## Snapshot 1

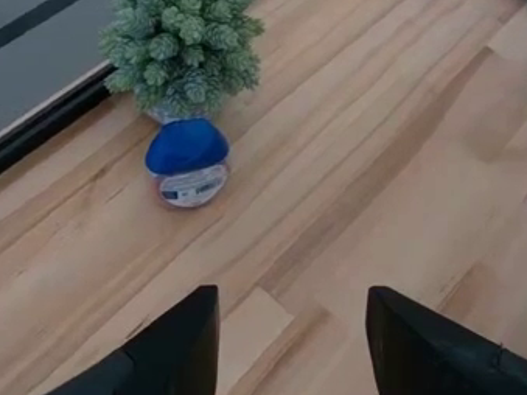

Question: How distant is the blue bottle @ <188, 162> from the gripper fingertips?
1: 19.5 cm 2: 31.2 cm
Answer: 2

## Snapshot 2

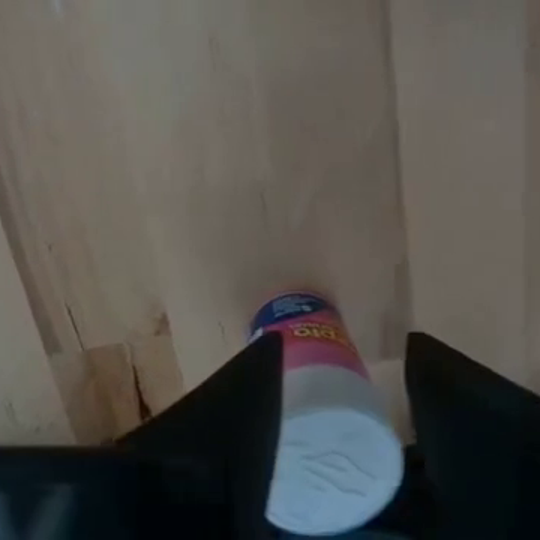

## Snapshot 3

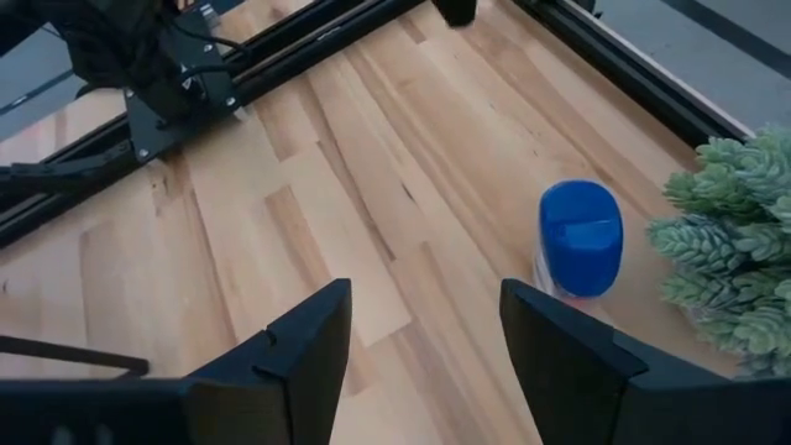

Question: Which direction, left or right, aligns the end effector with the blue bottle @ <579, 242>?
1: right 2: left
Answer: 1

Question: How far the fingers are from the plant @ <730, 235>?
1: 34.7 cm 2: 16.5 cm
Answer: 2

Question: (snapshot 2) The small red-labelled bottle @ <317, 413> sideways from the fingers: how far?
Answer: 0.8 cm to the left.

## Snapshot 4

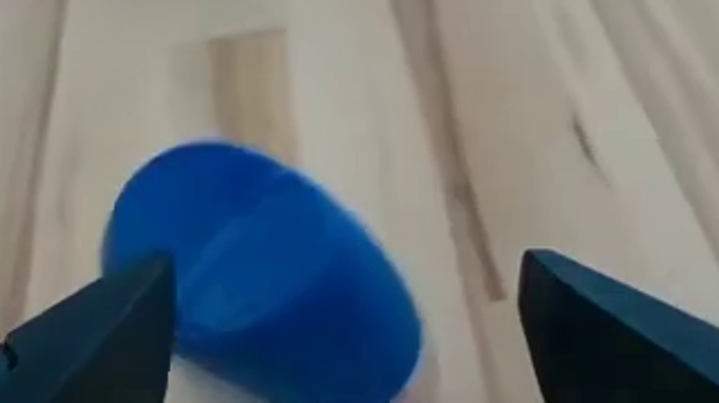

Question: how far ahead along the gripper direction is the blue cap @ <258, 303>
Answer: 0.9 cm.

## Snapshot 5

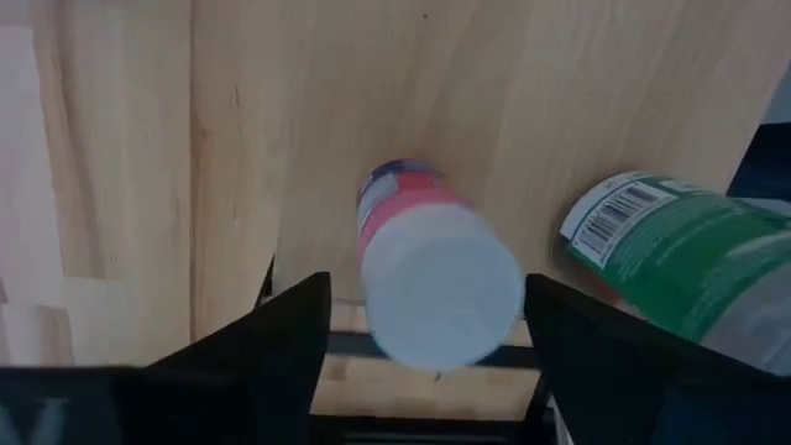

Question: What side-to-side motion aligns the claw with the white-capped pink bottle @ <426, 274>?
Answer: 0.3 cm to the left.

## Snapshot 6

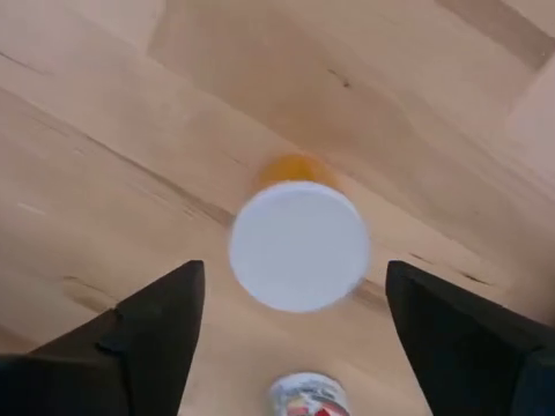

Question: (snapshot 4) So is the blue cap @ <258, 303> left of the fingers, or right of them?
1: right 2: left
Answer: 2

